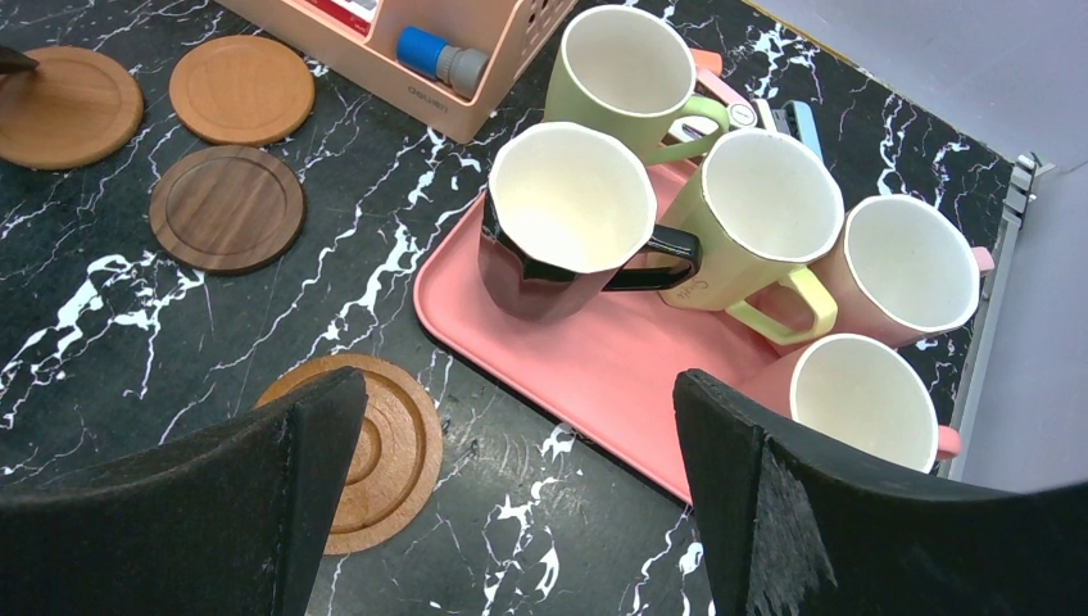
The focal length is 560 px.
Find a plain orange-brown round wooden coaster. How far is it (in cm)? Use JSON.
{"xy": [239, 80], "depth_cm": 37.7}
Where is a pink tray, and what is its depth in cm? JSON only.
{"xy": [594, 365], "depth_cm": 36.1}
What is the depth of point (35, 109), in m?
0.342
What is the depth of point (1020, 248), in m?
0.505
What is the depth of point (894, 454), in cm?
28.2
